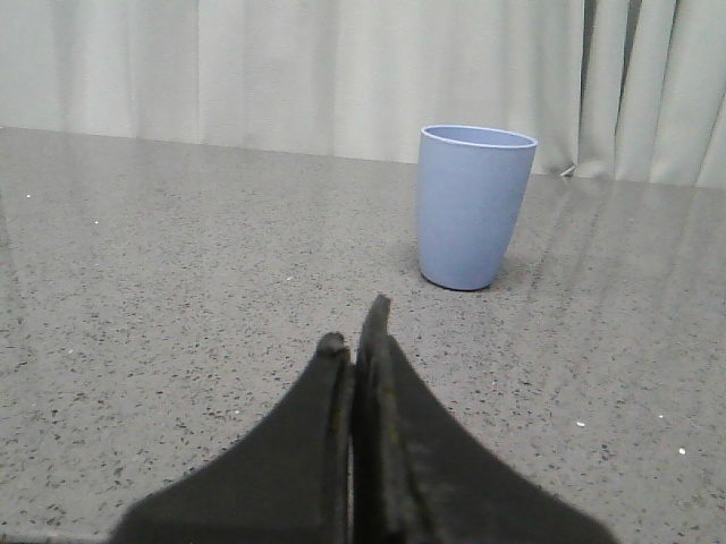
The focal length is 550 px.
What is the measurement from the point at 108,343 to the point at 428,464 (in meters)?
0.266

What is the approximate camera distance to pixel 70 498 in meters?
0.200

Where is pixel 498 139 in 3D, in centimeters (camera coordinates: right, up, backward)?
(9.9, 7.9, -41.1)

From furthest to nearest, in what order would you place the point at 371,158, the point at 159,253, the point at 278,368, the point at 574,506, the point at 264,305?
the point at 371,158 > the point at 159,253 > the point at 264,305 > the point at 278,368 > the point at 574,506

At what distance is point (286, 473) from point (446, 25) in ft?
2.405

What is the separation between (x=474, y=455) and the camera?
7.5 cm

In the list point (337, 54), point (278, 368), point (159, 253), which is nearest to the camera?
point (278, 368)

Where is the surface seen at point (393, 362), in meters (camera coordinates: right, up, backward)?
(0.005, -0.021, -0.103)

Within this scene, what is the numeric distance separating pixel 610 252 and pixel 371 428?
1.536ft

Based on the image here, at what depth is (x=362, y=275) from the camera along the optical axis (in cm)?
40.7

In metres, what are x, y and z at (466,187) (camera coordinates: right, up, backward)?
(0.066, 0.038, -0.357)

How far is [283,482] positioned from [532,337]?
29.9cm

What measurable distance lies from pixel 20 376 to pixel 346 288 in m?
0.195

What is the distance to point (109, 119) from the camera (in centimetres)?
76.6

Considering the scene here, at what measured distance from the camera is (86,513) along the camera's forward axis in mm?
194

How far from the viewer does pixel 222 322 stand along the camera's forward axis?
326 millimetres

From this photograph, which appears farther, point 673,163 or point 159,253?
point 673,163

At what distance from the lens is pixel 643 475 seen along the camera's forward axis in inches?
9.32

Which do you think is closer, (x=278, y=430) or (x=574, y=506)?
(x=278, y=430)

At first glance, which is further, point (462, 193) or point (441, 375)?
point (462, 193)

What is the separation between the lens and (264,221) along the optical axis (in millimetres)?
501

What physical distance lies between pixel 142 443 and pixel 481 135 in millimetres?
306

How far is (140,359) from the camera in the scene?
28.3cm
